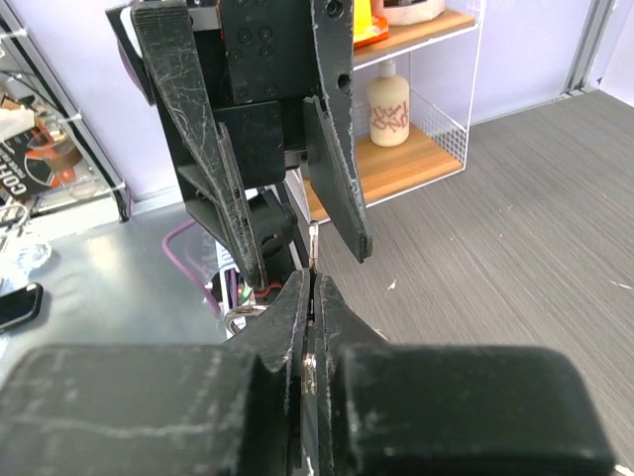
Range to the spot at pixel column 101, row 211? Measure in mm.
Roughly 776 millimeters.
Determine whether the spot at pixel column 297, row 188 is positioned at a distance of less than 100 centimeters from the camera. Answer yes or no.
Yes
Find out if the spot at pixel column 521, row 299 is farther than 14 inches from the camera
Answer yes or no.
Yes
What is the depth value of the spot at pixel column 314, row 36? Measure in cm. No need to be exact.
17 centimeters, roughly.
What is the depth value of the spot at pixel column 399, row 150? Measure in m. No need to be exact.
Depth: 0.74 meters.
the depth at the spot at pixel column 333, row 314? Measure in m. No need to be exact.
Close to 0.10 meters.
